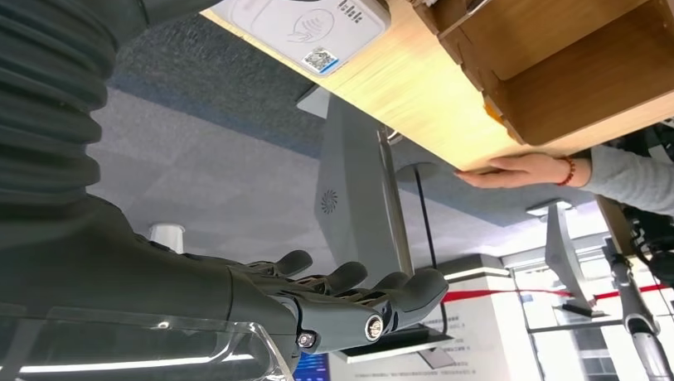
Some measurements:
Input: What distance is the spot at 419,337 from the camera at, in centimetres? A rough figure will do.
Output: Around 118 cm.
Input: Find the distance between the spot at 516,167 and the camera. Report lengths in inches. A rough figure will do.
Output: About 22 in.
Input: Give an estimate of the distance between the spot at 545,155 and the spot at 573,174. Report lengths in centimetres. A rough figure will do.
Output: It's about 5 cm.
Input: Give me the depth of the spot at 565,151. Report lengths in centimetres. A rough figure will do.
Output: Close to 55 cm.
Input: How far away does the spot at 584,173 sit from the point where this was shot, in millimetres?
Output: Its depth is about 540 mm.
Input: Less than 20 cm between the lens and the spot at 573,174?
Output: no
